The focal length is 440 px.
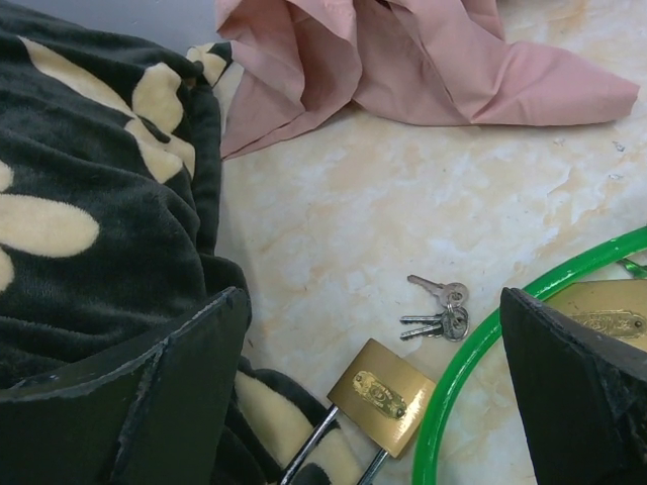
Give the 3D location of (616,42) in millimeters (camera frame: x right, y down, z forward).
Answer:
(228, -156, 314)

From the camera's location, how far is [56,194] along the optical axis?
248mm

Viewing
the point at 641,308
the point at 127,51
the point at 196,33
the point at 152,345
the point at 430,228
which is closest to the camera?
the point at 152,345

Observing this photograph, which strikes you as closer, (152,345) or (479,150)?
(152,345)

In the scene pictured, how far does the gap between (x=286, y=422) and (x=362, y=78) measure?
10.52 inches

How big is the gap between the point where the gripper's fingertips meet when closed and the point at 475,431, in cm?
13.3

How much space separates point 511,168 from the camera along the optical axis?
30.0 cm

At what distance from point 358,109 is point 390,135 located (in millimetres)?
54

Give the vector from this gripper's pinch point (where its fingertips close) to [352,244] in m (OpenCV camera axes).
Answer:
(0.006, -0.018, 0.182)

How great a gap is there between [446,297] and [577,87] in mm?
165

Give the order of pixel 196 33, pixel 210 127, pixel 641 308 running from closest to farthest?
pixel 641 308 < pixel 210 127 < pixel 196 33

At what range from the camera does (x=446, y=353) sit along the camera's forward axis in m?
0.256

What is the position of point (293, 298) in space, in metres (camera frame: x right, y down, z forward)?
(-0.021, 0.042, 0.329)

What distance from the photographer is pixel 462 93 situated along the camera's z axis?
300 millimetres

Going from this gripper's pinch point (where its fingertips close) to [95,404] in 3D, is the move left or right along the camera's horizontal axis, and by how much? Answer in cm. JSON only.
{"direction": "left", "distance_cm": 5.3}

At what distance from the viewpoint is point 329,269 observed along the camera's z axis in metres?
0.328

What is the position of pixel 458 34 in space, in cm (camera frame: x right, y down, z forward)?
(9.0, -13.8, 28.1)

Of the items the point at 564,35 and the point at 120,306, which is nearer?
the point at 120,306

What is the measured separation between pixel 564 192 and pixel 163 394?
270 millimetres

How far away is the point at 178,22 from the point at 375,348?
47.8 centimetres

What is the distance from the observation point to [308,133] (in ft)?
1.376

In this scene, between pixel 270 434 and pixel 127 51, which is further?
pixel 127 51

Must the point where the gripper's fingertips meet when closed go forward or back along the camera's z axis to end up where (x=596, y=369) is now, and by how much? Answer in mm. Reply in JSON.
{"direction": "back", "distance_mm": 69}

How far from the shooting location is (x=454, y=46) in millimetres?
282

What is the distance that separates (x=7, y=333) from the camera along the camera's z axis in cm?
17.9

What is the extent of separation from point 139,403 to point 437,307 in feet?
0.712

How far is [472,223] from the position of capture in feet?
0.958
